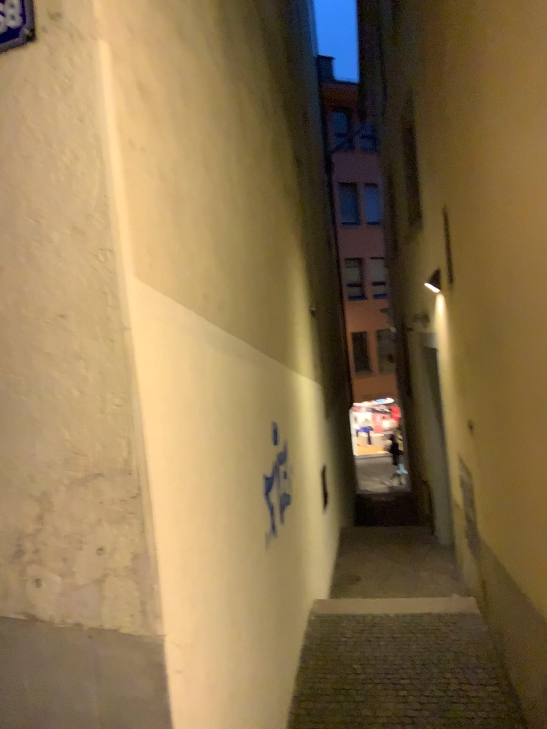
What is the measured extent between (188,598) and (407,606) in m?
3.53

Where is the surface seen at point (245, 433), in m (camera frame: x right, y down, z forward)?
(-0.13, 0.38, 2.97)

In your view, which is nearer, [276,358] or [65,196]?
[65,196]

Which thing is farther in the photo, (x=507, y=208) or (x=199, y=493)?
(x=507, y=208)

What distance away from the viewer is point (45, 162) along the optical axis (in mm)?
1723

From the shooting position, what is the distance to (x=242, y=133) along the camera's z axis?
11.1 feet

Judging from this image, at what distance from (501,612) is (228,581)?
88.9 inches

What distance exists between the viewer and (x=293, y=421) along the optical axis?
14.6 ft

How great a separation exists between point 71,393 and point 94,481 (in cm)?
27

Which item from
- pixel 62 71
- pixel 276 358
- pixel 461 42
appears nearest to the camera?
pixel 62 71

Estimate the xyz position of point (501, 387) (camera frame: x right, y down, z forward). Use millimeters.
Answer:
(1322, 178, 3463)

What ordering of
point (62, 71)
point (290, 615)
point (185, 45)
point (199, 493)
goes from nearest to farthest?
point (62, 71)
point (199, 493)
point (185, 45)
point (290, 615)

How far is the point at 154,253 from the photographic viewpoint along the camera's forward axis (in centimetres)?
186

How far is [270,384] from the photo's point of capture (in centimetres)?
374

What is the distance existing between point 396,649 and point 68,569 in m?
3.19

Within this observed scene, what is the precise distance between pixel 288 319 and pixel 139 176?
2.99m

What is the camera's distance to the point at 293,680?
152 inches

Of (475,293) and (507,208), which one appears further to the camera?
(475,293)

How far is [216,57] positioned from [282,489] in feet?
8.00

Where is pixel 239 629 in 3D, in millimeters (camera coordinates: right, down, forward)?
(-141, 1172, 2578)

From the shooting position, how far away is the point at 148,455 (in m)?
1.70

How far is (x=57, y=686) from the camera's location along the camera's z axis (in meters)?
1.83

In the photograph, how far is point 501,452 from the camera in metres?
3.63
